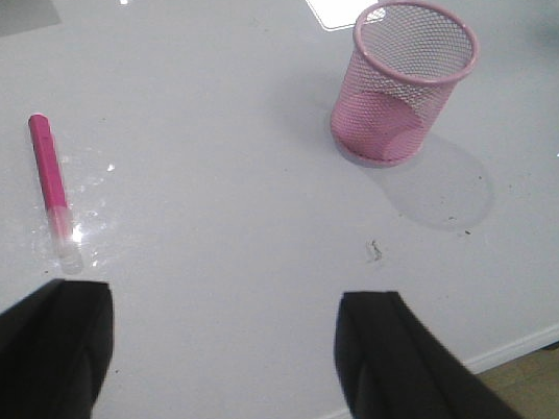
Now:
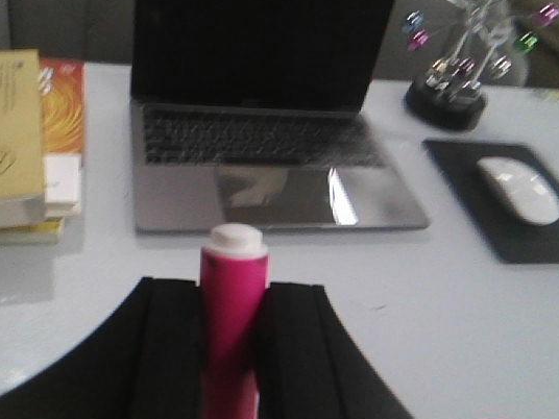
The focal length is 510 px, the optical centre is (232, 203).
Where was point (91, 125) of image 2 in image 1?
out of view
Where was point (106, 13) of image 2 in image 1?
out of view
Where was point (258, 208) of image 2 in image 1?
out of view
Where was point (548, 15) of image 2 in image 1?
out of view
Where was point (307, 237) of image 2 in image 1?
out of view
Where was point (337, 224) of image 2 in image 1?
out of view
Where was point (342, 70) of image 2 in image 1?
out of view
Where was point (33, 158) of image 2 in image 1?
out of view
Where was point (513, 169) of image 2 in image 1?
out of view
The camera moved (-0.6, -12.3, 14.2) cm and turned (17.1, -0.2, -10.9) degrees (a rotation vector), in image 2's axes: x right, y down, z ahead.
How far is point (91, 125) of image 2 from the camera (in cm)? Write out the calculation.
Match in image 1: out of view, so can't triangulate
Depth ≈ 57.3 cm
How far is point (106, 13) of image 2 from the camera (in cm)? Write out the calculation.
Match in image 1: out of view, so can't triangulate
Depth ≈ 85.8 cm
